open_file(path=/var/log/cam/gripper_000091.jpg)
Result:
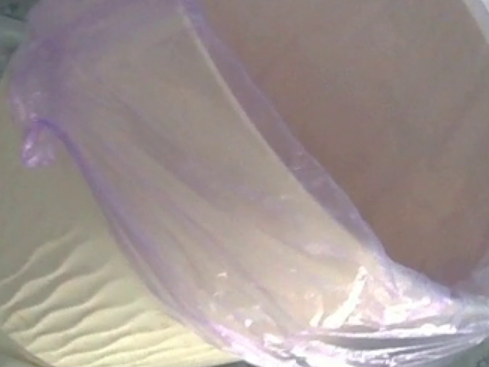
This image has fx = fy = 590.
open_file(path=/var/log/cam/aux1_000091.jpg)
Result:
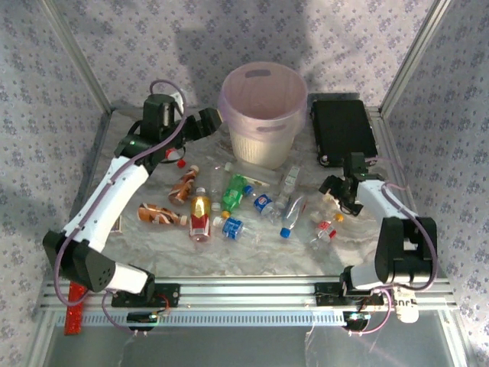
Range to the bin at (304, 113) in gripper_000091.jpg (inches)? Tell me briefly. Roughly 17.0 inches.
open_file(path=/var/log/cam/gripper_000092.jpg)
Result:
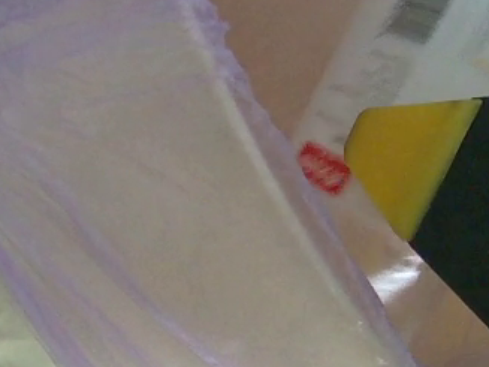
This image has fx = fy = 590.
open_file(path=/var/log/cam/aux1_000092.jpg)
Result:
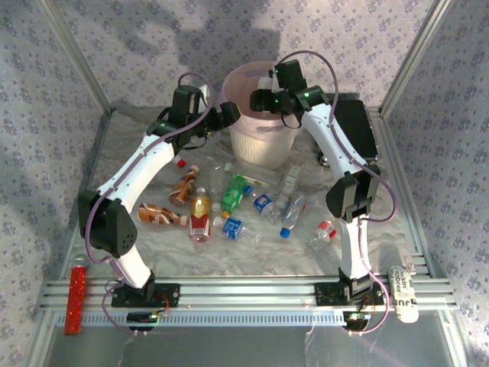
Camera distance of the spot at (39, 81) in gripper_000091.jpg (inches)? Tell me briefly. It's 8.1 inches away.
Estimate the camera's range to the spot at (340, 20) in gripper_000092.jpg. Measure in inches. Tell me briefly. About 12.4 inches.
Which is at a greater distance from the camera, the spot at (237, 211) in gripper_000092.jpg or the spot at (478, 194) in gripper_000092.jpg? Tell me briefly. The farther one is the spot at (478, 194) in gripper_000092.jpg.
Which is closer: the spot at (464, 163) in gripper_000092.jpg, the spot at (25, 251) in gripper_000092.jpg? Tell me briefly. The spot at (25, 251) in gripper_000092.jpg is nearer.
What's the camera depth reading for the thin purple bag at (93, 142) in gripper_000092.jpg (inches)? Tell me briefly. Maybe 3.5 inches.
